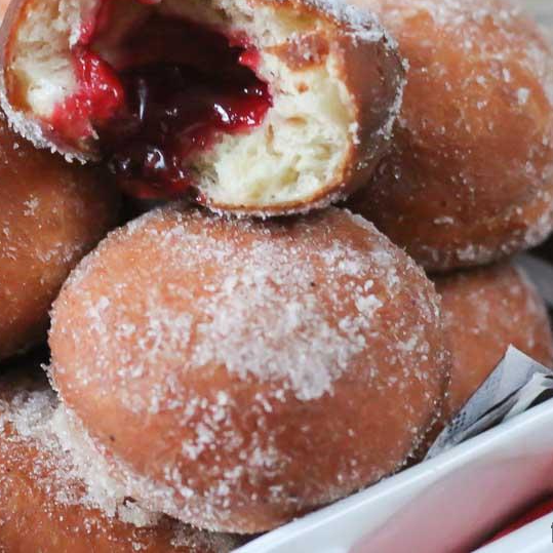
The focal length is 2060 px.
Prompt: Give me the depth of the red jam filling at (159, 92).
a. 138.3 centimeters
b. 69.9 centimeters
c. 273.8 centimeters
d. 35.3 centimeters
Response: d.

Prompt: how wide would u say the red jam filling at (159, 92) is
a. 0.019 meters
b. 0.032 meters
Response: b.

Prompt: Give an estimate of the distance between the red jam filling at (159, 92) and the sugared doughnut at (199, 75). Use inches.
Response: 0.3 inches

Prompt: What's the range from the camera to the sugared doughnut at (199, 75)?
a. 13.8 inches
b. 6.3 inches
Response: a.

